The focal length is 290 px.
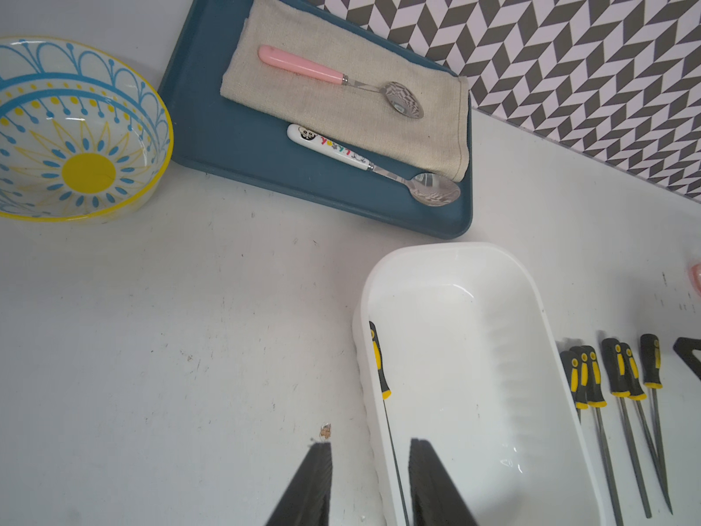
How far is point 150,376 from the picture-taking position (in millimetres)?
214

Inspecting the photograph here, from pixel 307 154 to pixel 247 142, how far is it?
0.059m

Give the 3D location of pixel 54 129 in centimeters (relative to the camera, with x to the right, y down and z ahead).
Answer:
(-23.3, -9.8, 23.6)

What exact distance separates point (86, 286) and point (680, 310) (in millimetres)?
735

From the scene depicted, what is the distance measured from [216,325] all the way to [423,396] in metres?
0.190

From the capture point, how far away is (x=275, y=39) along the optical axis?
12.93 inches

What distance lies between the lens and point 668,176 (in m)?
0.519

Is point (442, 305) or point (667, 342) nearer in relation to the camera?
point (442, 305)

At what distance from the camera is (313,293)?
27.0 cm

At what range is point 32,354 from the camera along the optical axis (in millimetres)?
198

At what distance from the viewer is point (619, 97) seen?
0.412 meters

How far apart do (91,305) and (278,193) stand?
0.564ft

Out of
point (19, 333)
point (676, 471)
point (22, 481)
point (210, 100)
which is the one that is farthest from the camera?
point (676, 471)

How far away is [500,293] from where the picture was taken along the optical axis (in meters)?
0.292

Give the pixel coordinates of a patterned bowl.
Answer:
(38, 127)

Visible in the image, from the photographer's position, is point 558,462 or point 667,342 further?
point 667,342

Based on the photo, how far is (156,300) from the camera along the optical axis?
9.06 inches

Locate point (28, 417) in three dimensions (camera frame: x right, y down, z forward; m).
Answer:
(-0.211, 0.095, 0.187)
